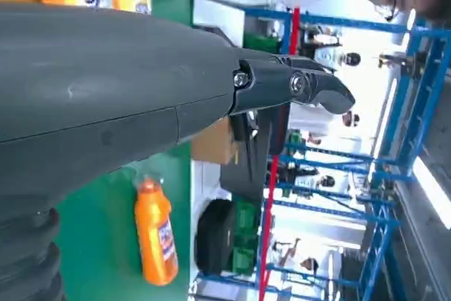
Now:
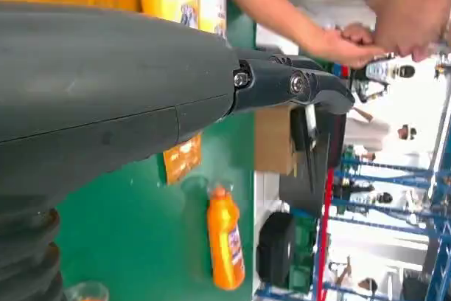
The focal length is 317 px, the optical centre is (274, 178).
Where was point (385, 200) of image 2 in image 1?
[328, 183]
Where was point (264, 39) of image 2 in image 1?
[204, 18]
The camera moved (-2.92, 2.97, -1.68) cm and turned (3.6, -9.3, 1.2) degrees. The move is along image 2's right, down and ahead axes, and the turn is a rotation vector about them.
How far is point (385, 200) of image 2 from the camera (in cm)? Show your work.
Match in image 1: (328, 183)
Lens distortion: small
With the camera's turn undone = (328, 183) rotated by (-3.6, 9.3, -1.2) degrees = (384, 202)
Shift in y = 202 - 200 = 2 px, too small to triangulate
Depth: about 405.3 cm
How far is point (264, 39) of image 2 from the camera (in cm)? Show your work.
Match in image 1: (204, 18)
Lens distortion: small
With the camera's turn undone = (204, 18) rotated by (-3.6, 9.3, -1.2) degrees = (255, 46)
Shift in x = 255 - 264 = -9 px, too small to triangulate
Depth: about 92.9 cm
